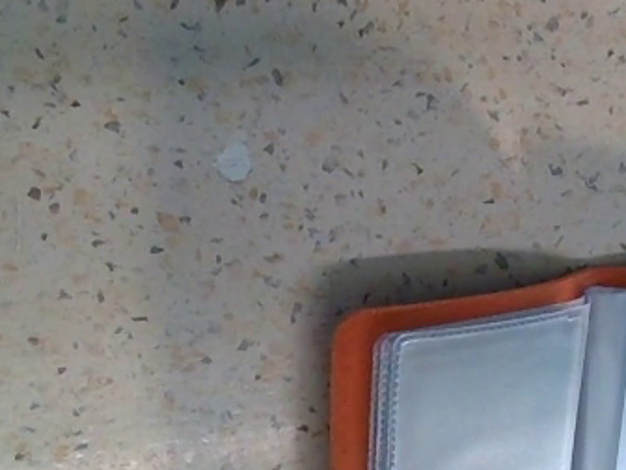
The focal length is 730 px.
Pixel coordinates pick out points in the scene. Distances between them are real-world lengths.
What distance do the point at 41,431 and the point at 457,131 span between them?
4.43 inches

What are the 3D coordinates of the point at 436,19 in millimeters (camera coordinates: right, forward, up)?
(28, 161, 48)

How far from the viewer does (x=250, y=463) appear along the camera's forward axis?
169mm

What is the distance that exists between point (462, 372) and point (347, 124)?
6.1cm

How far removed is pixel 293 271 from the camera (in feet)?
0.533

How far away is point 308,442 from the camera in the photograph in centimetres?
17.3

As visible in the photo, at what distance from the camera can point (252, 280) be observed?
0.159 meters

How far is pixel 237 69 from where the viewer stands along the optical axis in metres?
0.148

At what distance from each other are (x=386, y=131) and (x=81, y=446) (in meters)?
0.095

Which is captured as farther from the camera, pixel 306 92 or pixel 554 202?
pixel 554 202

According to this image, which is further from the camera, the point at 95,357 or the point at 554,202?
the point at 554,202

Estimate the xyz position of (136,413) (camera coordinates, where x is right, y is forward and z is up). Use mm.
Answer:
(-38, 157, -39)

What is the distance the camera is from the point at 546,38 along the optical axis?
0.172 metres

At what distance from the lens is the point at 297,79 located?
15.3 cm

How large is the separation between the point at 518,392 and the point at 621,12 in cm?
9.6

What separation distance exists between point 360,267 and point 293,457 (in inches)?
1.90

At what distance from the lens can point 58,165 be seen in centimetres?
14.0

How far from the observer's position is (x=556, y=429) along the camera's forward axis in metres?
0.180

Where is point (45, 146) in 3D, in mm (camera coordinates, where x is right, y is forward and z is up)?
(-51, 139, 17)

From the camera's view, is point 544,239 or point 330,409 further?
point 544,239
